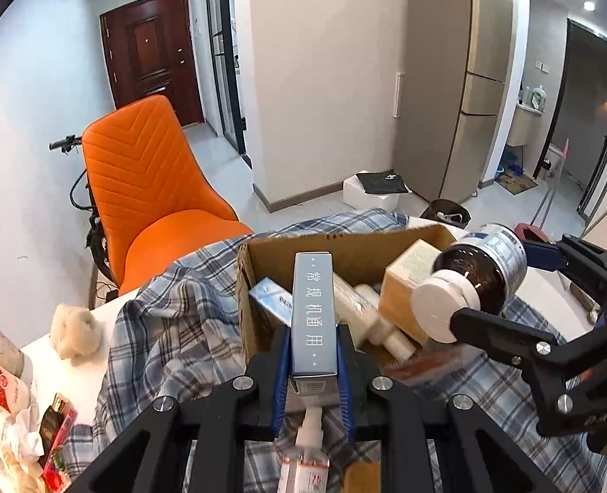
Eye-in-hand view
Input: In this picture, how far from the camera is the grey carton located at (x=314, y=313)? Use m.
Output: 0.112
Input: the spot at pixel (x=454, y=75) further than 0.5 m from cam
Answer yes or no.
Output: yes
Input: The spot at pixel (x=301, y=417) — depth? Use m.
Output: 0.205
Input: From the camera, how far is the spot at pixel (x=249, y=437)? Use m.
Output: 0.063
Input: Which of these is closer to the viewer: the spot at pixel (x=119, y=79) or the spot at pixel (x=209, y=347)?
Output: spot at pixel (x=209, y=347)
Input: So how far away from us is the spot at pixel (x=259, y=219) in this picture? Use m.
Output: 1.657
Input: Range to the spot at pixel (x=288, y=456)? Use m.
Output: 0.159
